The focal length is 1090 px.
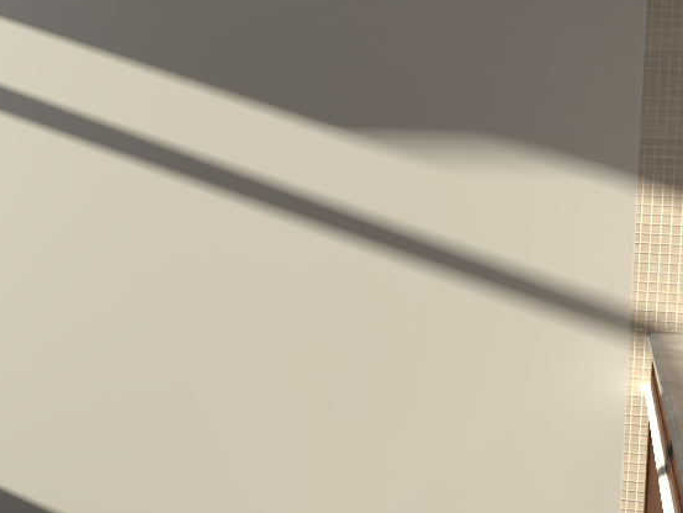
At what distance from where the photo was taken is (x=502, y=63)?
12.6 feet

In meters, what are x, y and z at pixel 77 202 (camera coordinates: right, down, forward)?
(-1.04, -0.21, 4.28)

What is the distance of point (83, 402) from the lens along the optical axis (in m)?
4.32

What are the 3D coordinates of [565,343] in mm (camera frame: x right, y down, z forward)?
(790, 306, 3847)

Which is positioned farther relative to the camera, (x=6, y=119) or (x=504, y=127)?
(x=6, y=119)

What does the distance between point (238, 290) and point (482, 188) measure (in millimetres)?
1000

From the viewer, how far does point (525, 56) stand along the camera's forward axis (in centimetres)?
382

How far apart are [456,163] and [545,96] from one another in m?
0.39

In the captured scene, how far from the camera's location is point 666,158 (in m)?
3.72

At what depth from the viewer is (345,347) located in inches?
159

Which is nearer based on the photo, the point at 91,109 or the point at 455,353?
the point at 455,353

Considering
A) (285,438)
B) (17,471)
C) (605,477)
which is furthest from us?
(17,471)

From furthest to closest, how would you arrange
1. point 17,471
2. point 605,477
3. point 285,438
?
point 17,471, point 285,438, point 605,477

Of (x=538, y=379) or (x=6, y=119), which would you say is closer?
(x=538, y=379)

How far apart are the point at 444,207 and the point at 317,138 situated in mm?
538

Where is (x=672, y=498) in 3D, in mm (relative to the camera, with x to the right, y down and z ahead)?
(716, 523, 2364)

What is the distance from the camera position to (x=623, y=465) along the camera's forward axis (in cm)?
382

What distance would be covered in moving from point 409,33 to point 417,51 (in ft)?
0.23

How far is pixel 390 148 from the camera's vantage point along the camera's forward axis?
3.96 m

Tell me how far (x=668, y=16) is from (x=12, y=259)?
265 centimetres

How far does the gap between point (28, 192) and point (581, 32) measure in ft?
7.26

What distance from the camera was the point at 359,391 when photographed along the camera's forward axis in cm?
404

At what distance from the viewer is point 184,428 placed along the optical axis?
4.22m
